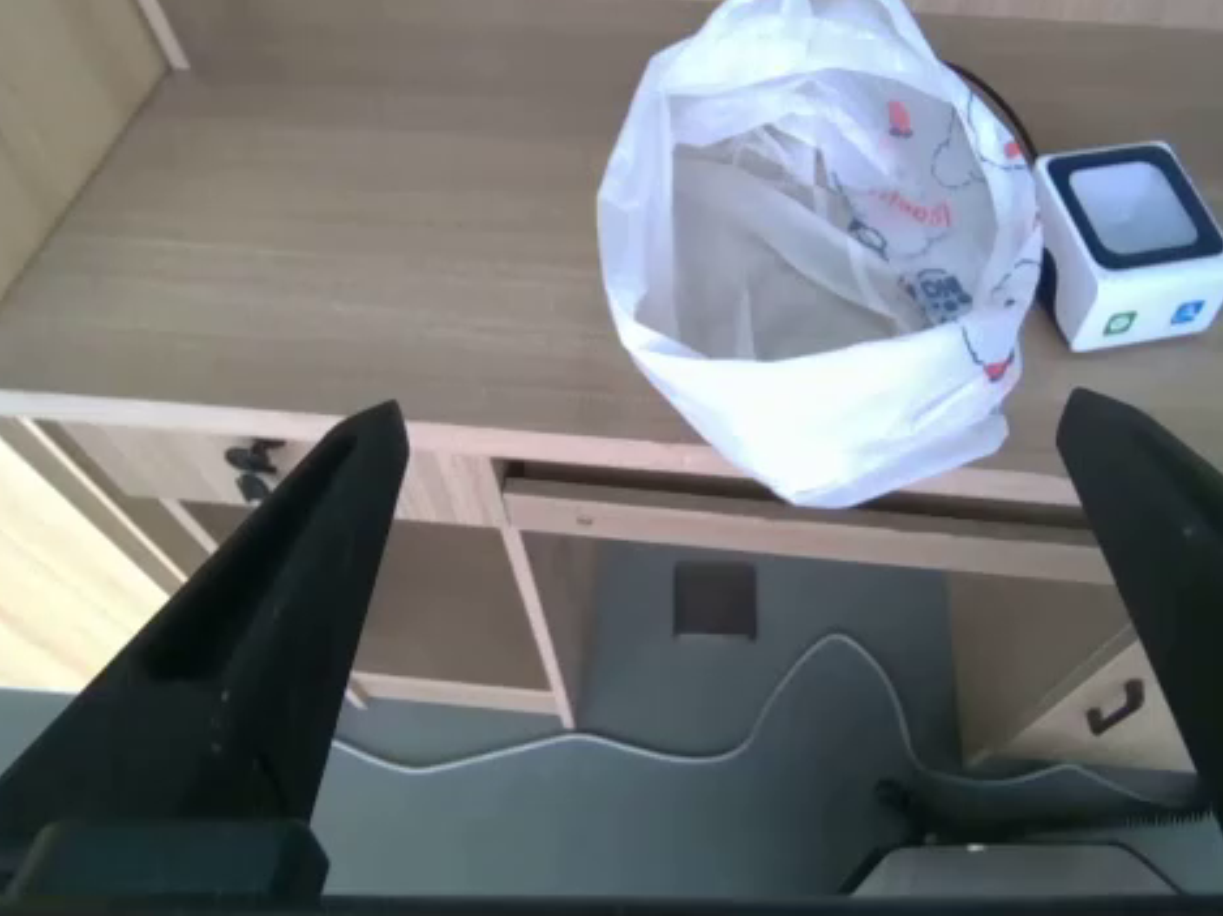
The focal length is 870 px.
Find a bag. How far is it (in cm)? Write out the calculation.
Pixel: (820, 236)
Edges: (663, 53), (989, 453)
Apparent span = sqrt((989 - 663)^2 + (453 - 53)^2) = 516 px
Physical span: about 31.3 cm
Distance = focal length * physical span / apparent span = 870 * 31.3 / 516 = 52.8 cm
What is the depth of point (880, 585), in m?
1.213
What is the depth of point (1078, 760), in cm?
103.7
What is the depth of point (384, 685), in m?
1.046
